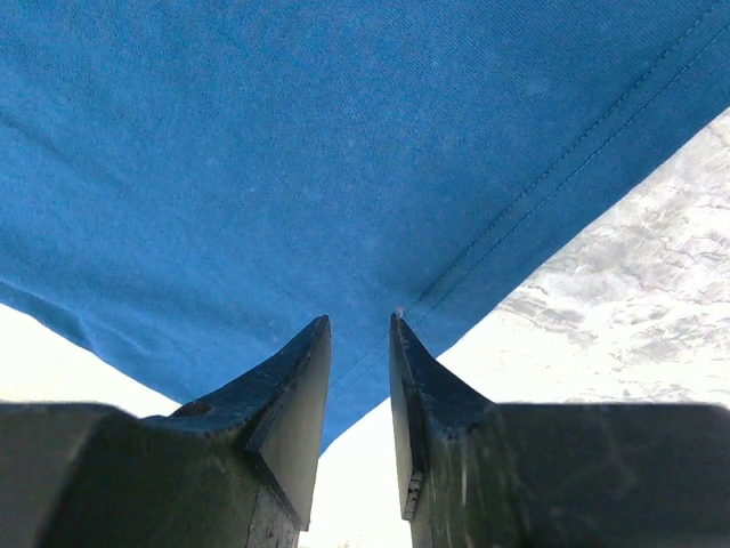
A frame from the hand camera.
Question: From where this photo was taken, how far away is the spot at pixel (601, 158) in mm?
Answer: 131

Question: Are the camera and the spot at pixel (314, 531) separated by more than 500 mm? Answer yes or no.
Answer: no

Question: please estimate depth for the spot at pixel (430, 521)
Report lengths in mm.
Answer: 65

